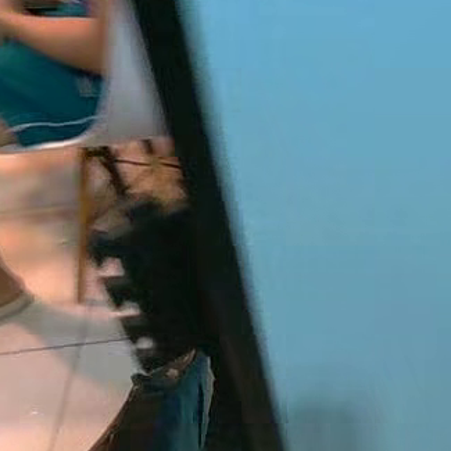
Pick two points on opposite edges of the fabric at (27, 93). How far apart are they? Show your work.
Physical size ≈ 12.9 cm
Edge pixels: (11, 132), (44, 55)
Size in pixels = √((44 - 11)² + (132 - 55)²) = 84 px
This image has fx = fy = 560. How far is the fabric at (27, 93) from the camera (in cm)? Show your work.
Depth = focal length · physical size / size in pixels = 560 · 12.9 / 84 = 86.0 cm
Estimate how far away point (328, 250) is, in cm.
32.8
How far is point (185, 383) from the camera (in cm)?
8.5
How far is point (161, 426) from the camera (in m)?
0.07
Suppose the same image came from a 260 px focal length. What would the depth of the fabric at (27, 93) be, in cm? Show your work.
Depth = focal length · physical size / size in pixels = 260 · 12.9 / 84 = 39.9 cm
